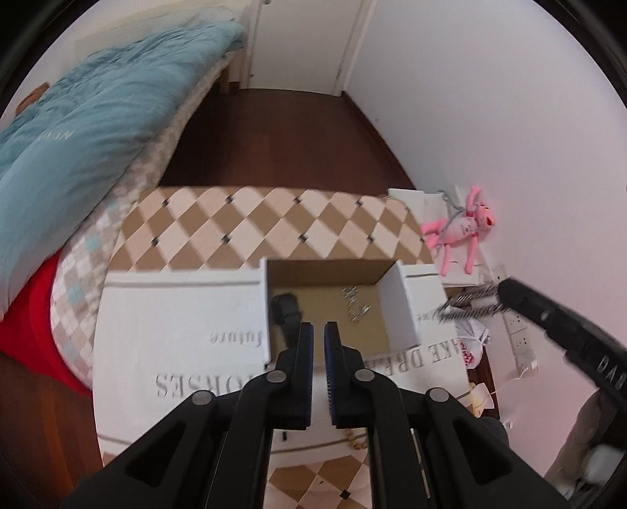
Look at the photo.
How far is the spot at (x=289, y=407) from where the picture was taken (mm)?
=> The spot at (x=289, y=407) sits about 66 millimetres away.
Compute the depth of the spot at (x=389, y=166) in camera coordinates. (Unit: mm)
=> Around 1385 millimetres.
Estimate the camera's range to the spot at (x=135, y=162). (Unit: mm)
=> That's 377 millimetres.
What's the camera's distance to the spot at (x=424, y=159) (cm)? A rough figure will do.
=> I'd estimate 107 centimetres.
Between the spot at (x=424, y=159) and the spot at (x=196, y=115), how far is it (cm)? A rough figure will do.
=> 151 centimetres or so.
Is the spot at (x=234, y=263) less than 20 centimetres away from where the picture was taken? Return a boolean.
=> false
